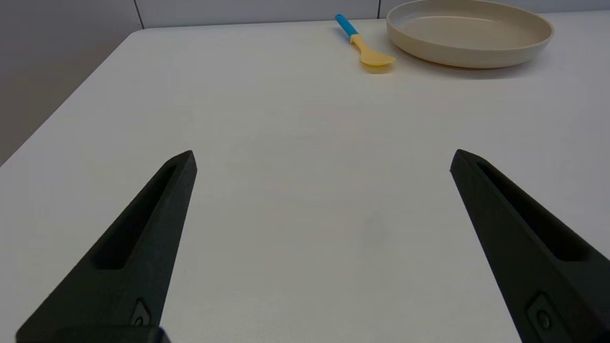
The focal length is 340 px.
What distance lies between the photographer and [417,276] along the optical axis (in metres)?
0.21

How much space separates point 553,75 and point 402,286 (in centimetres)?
36.9

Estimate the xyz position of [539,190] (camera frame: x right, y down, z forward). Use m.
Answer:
(0.185, 0.015, 0.266)

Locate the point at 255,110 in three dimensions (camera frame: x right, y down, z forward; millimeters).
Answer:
(-55, -67, 370)

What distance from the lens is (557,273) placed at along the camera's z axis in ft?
0.23

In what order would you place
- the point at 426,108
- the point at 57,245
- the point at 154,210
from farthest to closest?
the point at 426,108 > the point at 57,245 > the point at 154,210

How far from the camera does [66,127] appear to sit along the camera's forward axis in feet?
1.15

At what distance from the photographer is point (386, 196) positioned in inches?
10.44

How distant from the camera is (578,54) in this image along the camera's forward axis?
1.492ft

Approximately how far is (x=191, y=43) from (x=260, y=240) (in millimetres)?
406

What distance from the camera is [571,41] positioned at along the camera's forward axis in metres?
0.49

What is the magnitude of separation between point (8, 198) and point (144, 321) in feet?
0.95

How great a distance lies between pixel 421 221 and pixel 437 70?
0.849 ft

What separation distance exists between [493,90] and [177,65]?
15.72 inches

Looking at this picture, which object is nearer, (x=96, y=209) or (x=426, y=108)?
(x=96, y=209)

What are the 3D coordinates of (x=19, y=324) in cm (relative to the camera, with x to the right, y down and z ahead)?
(-16.6, 8.9, 19.3)

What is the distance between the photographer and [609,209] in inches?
9.79

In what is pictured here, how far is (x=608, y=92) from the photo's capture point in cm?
37.6

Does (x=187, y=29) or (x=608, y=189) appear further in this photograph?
(x=187, y=29)

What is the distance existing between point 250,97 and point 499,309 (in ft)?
1.02

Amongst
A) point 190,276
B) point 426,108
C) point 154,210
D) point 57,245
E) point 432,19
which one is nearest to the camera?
point 154,210

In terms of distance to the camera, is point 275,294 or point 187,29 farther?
point 187,29

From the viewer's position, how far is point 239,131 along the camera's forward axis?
0.34m
